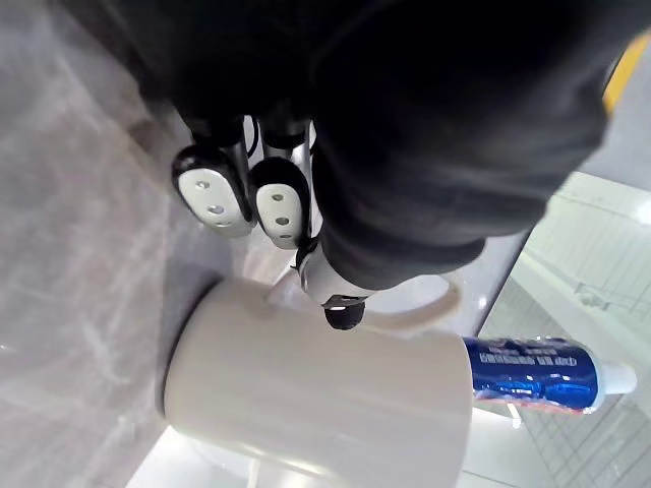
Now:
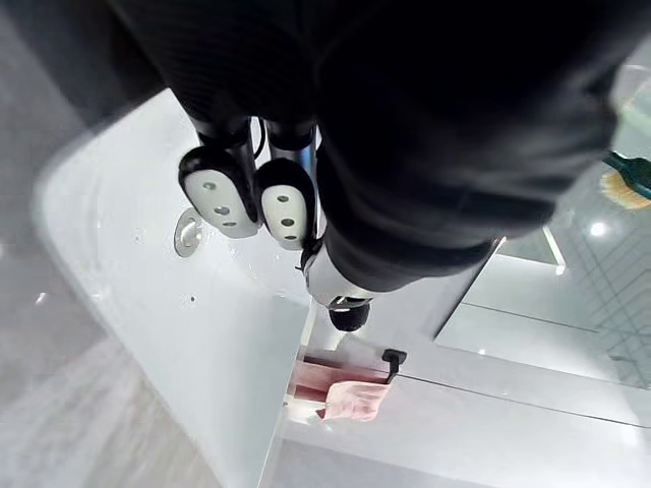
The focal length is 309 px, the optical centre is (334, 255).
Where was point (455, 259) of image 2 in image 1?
on the gripper
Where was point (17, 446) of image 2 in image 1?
out of view
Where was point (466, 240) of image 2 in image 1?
on the gripper
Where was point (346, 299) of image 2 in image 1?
on the gripper
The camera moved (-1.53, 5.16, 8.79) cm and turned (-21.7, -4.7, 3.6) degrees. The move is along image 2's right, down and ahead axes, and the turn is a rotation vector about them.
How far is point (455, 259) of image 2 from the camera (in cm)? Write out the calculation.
Same point in image 1: it moves with the camera, so can't triangulate
Depth ≈ 6.8 cm
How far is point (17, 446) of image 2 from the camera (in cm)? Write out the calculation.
Same point in image 1: out of view, so can't triangulate
Depth ≈ 6.7 cm
